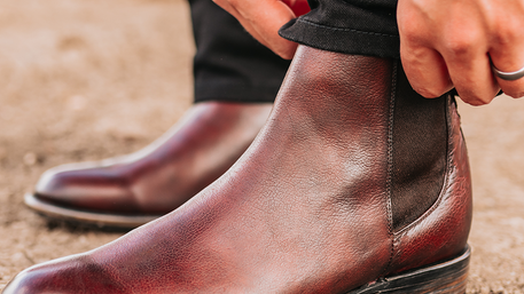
Depth of the brown leather ankle boot at (275, 236) from the viewer? Don't use digits. Answer: fifty-seven centimetres
